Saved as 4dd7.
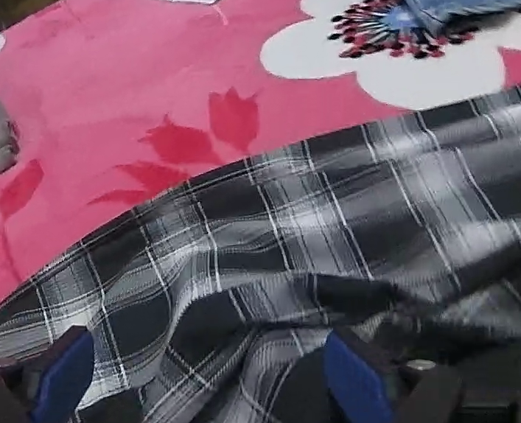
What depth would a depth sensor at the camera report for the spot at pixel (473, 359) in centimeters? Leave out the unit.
19.1
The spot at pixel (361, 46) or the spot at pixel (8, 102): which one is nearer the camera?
spot at pixel (361, 46)
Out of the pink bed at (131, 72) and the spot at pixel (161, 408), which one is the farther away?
pink bed at (131, 72)
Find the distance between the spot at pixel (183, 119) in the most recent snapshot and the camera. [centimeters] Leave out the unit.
38.4
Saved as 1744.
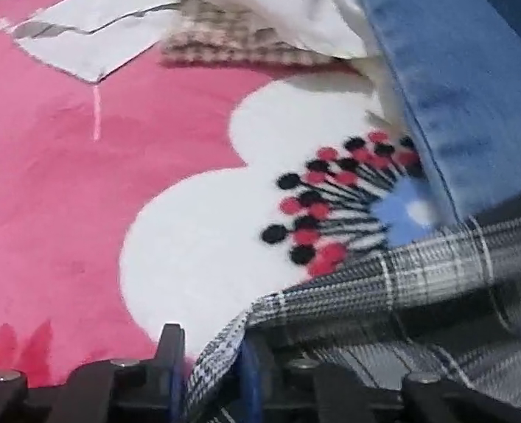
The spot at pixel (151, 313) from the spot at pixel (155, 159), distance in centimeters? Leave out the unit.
9.3
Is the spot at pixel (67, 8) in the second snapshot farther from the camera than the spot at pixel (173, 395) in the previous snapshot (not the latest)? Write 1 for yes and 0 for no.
1
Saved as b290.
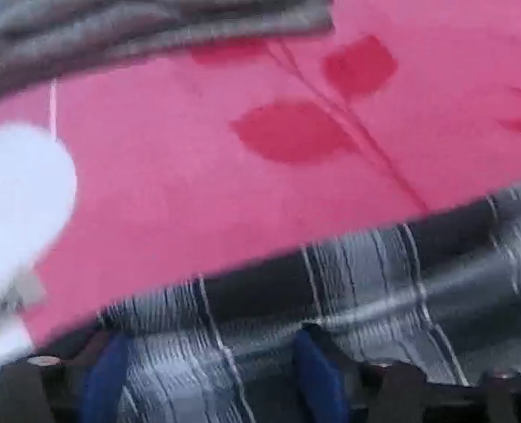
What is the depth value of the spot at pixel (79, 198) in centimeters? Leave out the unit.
21.3
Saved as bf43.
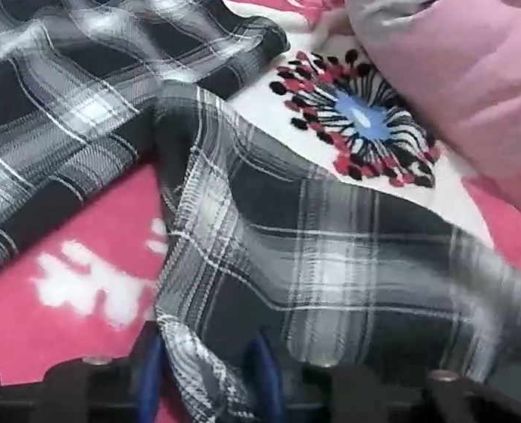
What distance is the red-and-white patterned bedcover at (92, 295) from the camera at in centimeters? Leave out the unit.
16.4
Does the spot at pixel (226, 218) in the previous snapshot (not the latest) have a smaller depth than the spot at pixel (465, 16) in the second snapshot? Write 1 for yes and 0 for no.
1
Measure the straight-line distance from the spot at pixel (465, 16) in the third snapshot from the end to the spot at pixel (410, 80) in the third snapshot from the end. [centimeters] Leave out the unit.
4.9
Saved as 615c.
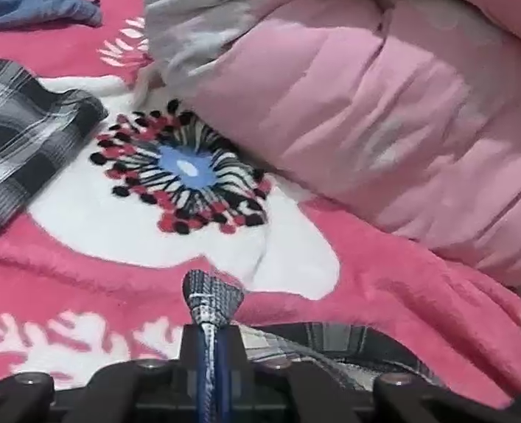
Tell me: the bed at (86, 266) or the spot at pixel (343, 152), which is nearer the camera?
bed at (86, 266)
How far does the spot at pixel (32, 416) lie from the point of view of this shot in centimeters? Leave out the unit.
7.9
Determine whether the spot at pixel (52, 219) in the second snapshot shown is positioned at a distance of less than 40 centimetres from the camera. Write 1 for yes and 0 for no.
1
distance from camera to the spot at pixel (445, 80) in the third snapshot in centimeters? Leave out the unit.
25.5
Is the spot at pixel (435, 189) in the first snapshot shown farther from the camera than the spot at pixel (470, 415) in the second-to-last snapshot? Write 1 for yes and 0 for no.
1
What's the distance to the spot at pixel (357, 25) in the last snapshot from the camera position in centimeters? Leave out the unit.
32.8
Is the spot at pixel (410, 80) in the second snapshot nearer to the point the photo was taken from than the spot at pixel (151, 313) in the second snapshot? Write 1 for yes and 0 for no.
0
